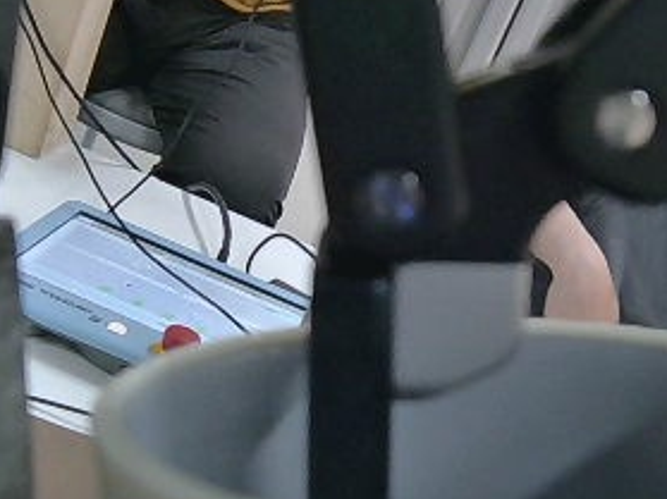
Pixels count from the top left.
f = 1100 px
Along the viewing direction, how far away is the spot at 60,44?
Answer: The camera is 46.2 in from the spot at 60,44.
Let me know the depth of the spot at 113,476.
Answer: Around 4.1 in.
Between the spot at 364,237 and the spot at 65,139, which is at greater depth?
Answer: My answer is the spot at 65,139.
Checking: how far is the spot at 132,266 from my camera right now?
Answer: Roughly 38.7 in.
Estimate how far from the lens the spot at 462,414 is.
Answer: Around 6.2 in.
What distance separates the spot at 424,407 from the camera?
Answer: Somewhere near 6.2 in.
